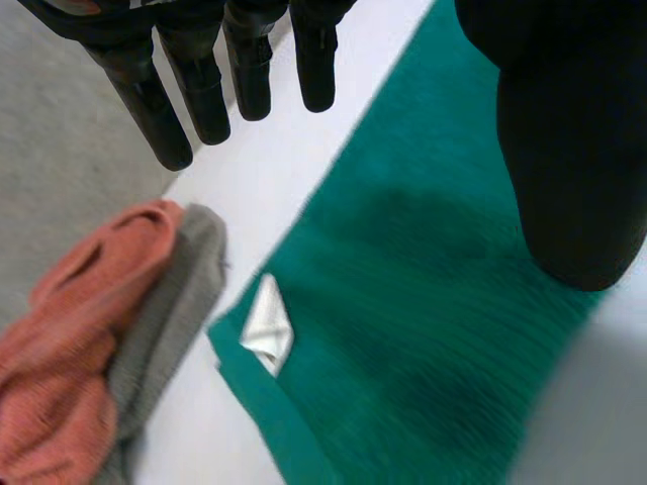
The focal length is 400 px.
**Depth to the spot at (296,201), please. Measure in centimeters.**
~31.1 centimeters.

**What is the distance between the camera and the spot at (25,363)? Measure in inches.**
~9.1 inches.

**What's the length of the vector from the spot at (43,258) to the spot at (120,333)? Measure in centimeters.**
~39.3 centimeters.

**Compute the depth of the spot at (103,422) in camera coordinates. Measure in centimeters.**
~24.7 centimeters.

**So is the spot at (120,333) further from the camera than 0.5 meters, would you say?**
No.

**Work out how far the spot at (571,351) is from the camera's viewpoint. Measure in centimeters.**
~13.2 centimeters.

